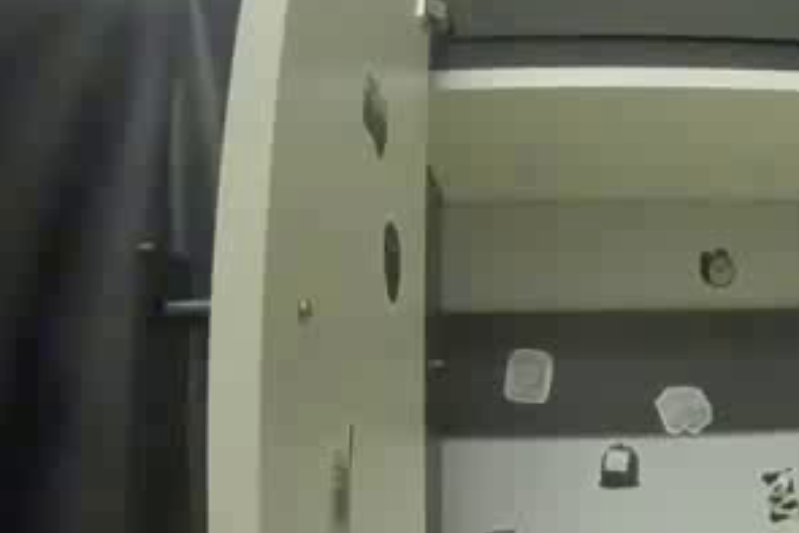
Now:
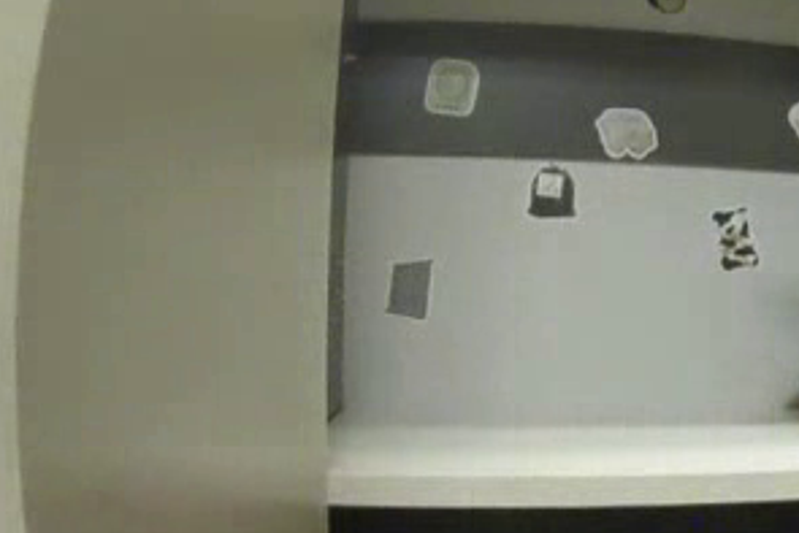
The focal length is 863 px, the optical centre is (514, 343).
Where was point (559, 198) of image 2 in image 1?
[625, 471]
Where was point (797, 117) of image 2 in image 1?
out of view
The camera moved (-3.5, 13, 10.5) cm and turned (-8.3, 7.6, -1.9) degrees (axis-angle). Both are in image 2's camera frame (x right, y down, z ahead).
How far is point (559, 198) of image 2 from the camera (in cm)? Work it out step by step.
In image 1: (625, 471)
Lens distortion: too large to triangulate
Estimated depth ≈ 59.0 cm
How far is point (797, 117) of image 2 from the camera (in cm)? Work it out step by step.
In image 1: out of view, so can't triangulate
Estimated depth ≈ 60.9 cm
